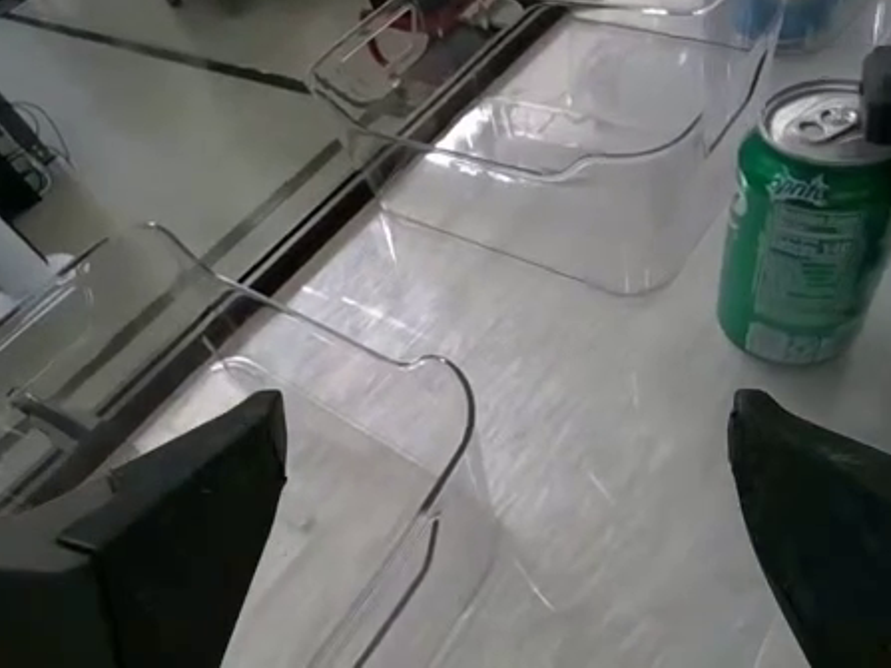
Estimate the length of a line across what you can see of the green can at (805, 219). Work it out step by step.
Actual size ≈ 6.4 cm
Opposite edges: (735, 190), (890, 254)
Apparent size = sqrt((890 - 735)^2 + (254 - 190)^2) = 168 px
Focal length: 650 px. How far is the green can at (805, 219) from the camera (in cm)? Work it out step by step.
Distance from the camera = focal length * actual size / apparent size = 650 * 6.4 / 168 = 24.8 cm
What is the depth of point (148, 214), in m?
2.223
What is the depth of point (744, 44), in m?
0.492
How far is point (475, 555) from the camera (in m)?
0.294
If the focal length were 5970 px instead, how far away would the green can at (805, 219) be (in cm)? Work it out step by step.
Distance from the camera = focal length * actual size / apparent size = 5970 * 6.4 / 168 = 227.4 cm
